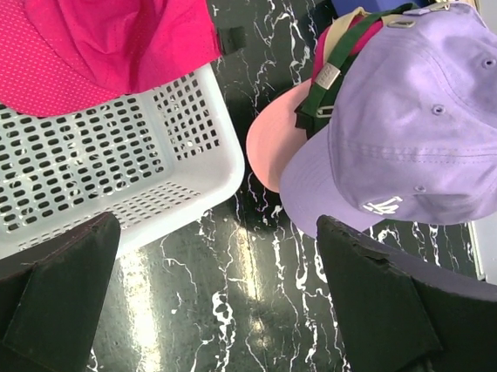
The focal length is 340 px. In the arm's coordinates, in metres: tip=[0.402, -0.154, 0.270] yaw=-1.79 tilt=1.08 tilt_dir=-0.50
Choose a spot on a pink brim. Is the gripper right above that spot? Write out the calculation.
Pink brim: pixel (273, 141)
Where the gripper would land: (136, 222)
Offset right in the picture ≈ 0.157 m
Offset up in the picture ≈ 0.094 m
Picture right, in the arm's axes = (cos(yaw), sin(yaw)) = (cos(-1.79), sin(-1.79)) = (-0.217, -0.976)
Picture up, in the arm's axes = (-sin(yaw), cos(yaw)) = (0.976, -0.217)
Move = offset right * picture right + offset up * picture up = 0.157 * (-0.217, -0.976) + 0.094 * (0.976, -0.217) = (0.058, -0.174) m
New position = tip + move = (0.402, -0.154) + (0.058, -0.174) = (0.460, -0.328) m
Length of the move = sqrt(0.058^2 + (-0.174)^2) = 0.183 m
Lined up (within 0.02 m)? 0.183 >= 0.02, so no
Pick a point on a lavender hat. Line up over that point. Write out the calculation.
Lavender hat: pixel (407, 150)
Where the gripper would land: (136, 222)
Offset right in the picture ≈ 0.177 m
Offset up in the picture ≈ 0.057 m
Picture right, in the arm's axes = (cos(yaw), sin(yaw)) = (cos(-1.79), sin(-1.79)) = (-0.217, -0.976)
Picture up, in the arm's axes = (-sin(yaw), cos(yaw)) = (0.976, -0.217)
Move = offset right * picture right + offset up * picture up = 0.177 * (-0.217, -0.976) + 0.057 * (0.976, -0.217) = (0.017, -0.185) m
New position = tip + move = (0.402, -0.154) + (0.017, -0.185) = (0.419, -0.339) m
Length of the move = sqrt(0.017^2 + (-0.185)^2) = 0.186 m
Lined up before the move (within 0.02 m)? 0.186 >= 0.02, so no
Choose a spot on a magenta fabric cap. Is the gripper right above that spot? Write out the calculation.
Magenta fabric cap: pixel (60, 39)
Where the gripper would land: (136, 222)
Offset right in the picture ≈ -0.071 m
Offset up in the picture ≈ 0.170 m
Picture right, in the arm's axes = (cos(yaw), sin(yaw)) = (cos(-1.79), sin(-1.79)) = (-0.217, -0.976)
Picture up, in the arm's axes = (-sin(yaw), cos(yaw)) = (0.976, -0.217)
Move = offset right * picture right + offset up * picture up = -0.071 * (-0.217, -0.976) + 0.170 * (0.976, -0.217) = (0.181, 0.032) m
New position = tip + move = (0.402, -0.154) + (0.181, 0.032) = (0.583, -0.122) m
Length of the move = sqrt(0.181^2 + 0.032^2) = 0.184 m
Lined up (within 0.02 m)? 0.184 >= 0.02, so no
